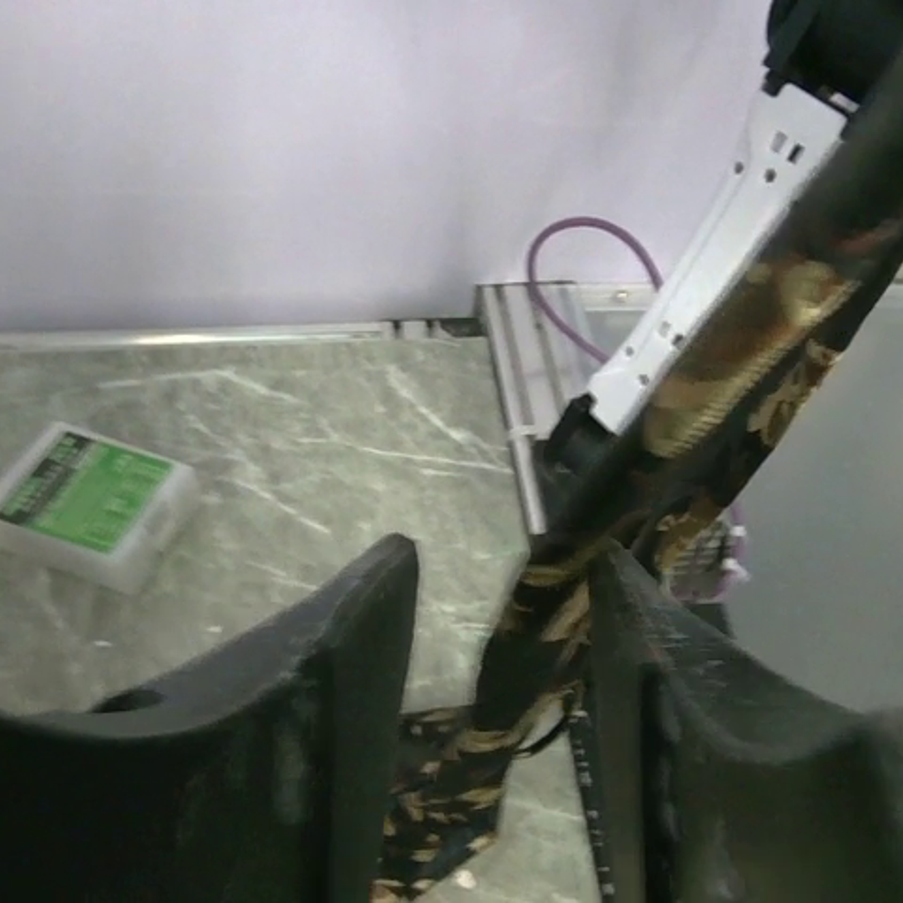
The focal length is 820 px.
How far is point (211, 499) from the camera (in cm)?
57.6
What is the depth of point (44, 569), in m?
0.53
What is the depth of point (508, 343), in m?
0.71
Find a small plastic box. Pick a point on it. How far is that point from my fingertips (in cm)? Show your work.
Where the fingertips would meet: pixel (498, 552), depth ~ 14.9 cm
Small plastic box: pixel (87, 506), depth ~ 51.0 cm
Ahead = object depth - fingertip depth = 51.0 - 14.9 = 36.1 cm
Right of the fingertips ~ -27.5 cm
Down from the fingertips ~ 1.4 cm
Distance = sqrt(ahead**2 + right**2 + down**2) = sqrt(36.1**2 + (-27.5)**2 + 1.4**2) = 45.4 cm
